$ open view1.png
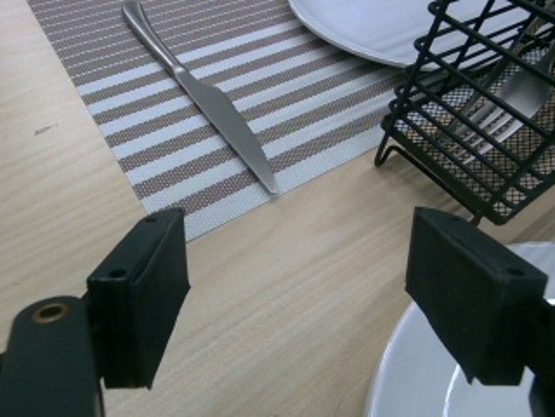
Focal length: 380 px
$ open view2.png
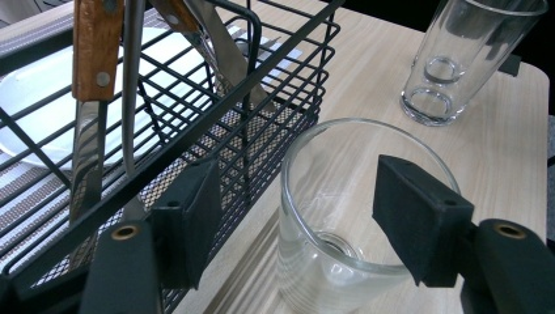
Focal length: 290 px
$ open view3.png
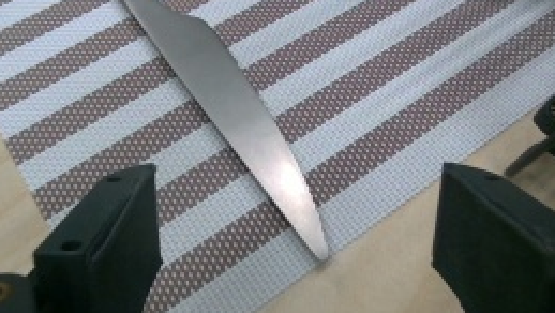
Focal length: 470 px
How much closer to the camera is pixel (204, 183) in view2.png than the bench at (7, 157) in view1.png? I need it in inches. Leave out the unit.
5.3
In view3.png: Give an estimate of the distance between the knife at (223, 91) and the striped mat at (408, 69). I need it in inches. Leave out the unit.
2.6
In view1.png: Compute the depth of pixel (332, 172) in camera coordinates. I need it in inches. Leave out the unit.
8.8
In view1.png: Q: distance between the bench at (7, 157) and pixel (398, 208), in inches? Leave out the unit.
8.9
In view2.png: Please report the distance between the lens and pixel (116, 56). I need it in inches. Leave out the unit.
4.3
